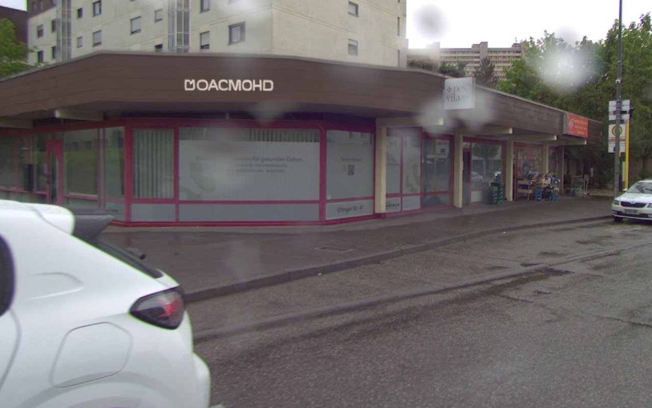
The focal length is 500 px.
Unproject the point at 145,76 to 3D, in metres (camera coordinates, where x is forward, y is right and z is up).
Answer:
(11.76, -4.17, 2.85)

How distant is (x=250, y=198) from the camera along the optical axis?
43.9ft

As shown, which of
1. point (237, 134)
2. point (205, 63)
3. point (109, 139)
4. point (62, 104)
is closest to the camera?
point (205, 63)

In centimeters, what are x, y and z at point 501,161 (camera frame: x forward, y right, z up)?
(2245, 797, 185)

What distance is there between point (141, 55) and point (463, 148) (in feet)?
39.0

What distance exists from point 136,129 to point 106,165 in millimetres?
1511

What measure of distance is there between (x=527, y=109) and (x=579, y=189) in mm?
12653

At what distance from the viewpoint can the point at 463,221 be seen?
45.2 ft

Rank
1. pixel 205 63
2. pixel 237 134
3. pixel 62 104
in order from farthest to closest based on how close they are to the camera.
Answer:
pixel 237 134 → pixel 62 104 → pixel 205 63

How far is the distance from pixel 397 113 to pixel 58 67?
8835 mm

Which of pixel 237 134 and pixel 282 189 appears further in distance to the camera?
pixel 237 134

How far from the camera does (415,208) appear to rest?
1694 centimetres

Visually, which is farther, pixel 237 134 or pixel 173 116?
pixel 237 134

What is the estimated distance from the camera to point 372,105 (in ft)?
40.3

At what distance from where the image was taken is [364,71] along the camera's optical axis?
473 inches

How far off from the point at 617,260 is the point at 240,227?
27.8 ft

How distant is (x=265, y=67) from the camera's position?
11904mm

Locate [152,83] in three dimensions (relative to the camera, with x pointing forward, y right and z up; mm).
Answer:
(11802, -4018, 2689)

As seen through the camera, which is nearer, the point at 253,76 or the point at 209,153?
the point at 253,76

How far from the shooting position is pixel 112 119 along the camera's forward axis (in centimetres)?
1352

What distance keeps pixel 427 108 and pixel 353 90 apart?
2.15 metres

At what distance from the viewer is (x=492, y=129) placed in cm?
1792

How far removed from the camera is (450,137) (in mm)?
18590
